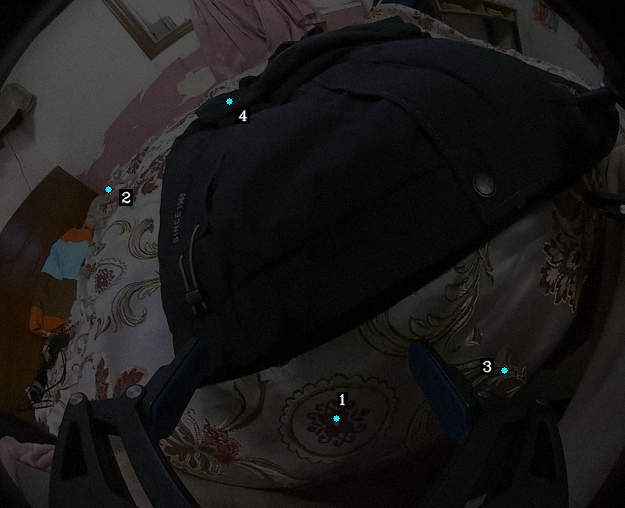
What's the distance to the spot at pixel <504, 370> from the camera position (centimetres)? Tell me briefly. Roughly 11.3 centimetres from the viewpoint.
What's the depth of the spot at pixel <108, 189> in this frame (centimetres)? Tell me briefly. About 94.9 centimetres.
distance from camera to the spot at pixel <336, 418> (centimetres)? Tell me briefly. Depth: 13.5 centimetres.
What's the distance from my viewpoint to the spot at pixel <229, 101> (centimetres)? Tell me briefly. About 32.2 centimetres from the camera.
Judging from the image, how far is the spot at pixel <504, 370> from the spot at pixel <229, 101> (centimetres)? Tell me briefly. Best guess: 49.2 centimetres.
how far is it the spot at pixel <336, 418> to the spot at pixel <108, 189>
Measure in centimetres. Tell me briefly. I'd say 150.5 centimetres.
